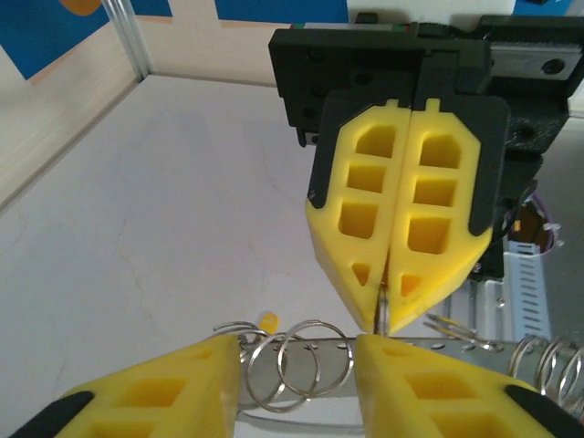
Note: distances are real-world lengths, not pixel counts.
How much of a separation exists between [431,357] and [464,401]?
0.051 feet

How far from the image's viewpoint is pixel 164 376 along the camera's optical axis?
0.07 m

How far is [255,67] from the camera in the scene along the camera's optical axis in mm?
804

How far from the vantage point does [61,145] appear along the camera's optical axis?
2.400ft

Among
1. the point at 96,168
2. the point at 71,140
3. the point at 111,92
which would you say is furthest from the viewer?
the point at 111,92

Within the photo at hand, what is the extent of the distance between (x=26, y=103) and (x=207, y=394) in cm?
79.1

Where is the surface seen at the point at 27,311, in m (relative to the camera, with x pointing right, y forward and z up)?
(-0.364, 0.488, -0.128)

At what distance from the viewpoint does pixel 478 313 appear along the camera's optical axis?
0.44 m

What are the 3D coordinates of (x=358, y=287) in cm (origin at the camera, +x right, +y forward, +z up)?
(1.8, 9.8, -1.9)

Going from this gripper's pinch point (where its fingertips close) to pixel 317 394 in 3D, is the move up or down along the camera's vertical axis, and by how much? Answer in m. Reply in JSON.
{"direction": "down", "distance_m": 0.021}

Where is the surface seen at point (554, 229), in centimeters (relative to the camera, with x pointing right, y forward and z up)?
(36.8, 49.9, -1.5)

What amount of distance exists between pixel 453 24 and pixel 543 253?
470mm

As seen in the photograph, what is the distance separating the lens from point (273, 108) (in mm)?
745

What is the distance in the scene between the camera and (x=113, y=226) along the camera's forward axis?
1.885 feet

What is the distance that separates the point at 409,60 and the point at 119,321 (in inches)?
18.93

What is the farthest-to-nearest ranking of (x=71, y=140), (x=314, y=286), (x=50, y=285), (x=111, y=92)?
(x=111, y=92) > (x=71, y=140) > (x=50, y=285) > (x=314, y=286)

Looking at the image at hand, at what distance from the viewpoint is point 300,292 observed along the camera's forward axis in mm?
475

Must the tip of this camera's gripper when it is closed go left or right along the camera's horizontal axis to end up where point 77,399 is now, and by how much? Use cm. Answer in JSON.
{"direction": "left", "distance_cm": 3.9}

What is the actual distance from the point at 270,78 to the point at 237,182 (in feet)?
1.08

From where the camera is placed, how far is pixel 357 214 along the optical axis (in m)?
0.10

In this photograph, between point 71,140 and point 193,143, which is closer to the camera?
point 193,143

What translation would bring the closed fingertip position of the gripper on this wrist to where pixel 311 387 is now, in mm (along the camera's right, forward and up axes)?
(5, 22, -20)

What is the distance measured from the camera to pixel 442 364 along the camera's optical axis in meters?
0.07

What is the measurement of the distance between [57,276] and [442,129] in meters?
0.58

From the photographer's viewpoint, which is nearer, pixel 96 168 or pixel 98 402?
pixel 98 402

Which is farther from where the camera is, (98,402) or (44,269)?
(44,269)

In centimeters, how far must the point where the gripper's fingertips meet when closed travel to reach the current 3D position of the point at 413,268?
3.7
